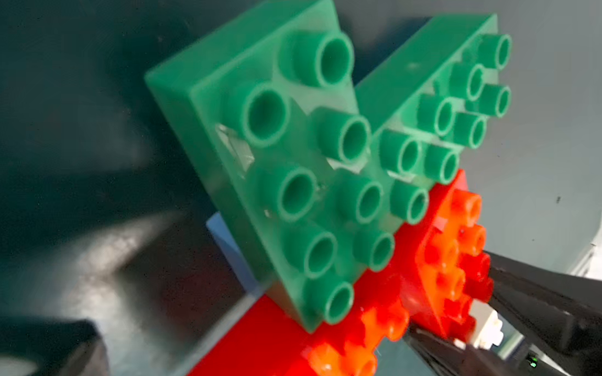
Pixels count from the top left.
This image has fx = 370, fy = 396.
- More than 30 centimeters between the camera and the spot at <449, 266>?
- No.
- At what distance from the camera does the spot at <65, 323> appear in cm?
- 8.6 centimeters.
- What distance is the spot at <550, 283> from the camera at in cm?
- 15.0 centimeters.
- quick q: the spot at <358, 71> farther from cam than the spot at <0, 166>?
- Yes.
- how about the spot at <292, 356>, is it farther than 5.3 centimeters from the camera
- Yes.
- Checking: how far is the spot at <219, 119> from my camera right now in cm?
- 6.2 centimeters.
